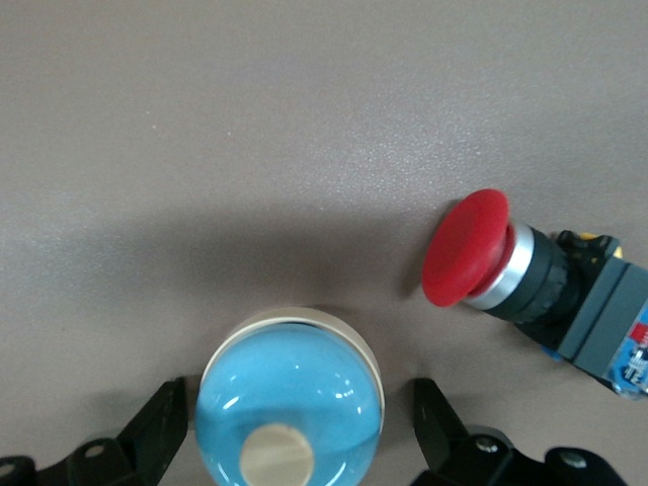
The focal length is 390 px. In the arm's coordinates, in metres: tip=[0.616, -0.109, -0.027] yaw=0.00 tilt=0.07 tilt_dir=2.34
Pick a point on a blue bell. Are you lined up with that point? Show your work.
Blue bell: pixel (292, 400)
Spot straight below the gripper: (300, 387)
Gap right in the picture ≈ 0.004 m
Gap up in the picture ≈ 0.021 m (as if seen from straight overhead; perspective puts the point's pixel below the landing spot)
Picture right, in the arm's axes = (cos(yaw), sin(yaw)) = (cos(0.00), sin(0.00)) = (1.000, 0.000)
Picture up, in the arm's axes = (-sin(yaw), cos(yaw)) = (0.000, 1.000)
Move = gap right × picture right + gap up × picture up = 0.004 × (1.000, 0.000) + 0.021 × (0.000, 1.000) = (0.004, 0.021) m
Goal = tip + move = (0.616, -0.109) + (0.004, 0.021) = (0.620, -0.088) m
Distance to move = √(0.004² + 0.021²) = 0.021 m
Lined up (within 0.02 m)? 0.021 ≥ 0.02, so no
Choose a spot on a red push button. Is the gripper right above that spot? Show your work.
Red push button: pixel (527, 285)
Spot straight below the gripper: (300, 387)
Gap right in the picture ≈ 0.068 m
Gap up in the picture ≈ 0.052 m
Picture right, in the arm's axes = (cos(yaw), sin(yaw)) = (cos(0.00), sin(0.00)) = (1.000, 0.000)
Picture up, in the arm's axes = (-sin(yaw), cos(yaw)) = (0.000, 1.000)
Move = gap right × picture right + gap up × picture up = 0.068 × (1.000, 0.000) + 0.052 × (0.000, 1.000) = (0.068, 0.052) m
Goal = tip + move = (0.616, -0.109) + (0.068, 0.052) = (0.684, -0.057) m
Distance to move = √(0.068² + 0.052²) = 0.086 m
Lined up (within 0.02 m)? 0.086 ≥ 0.02, so no
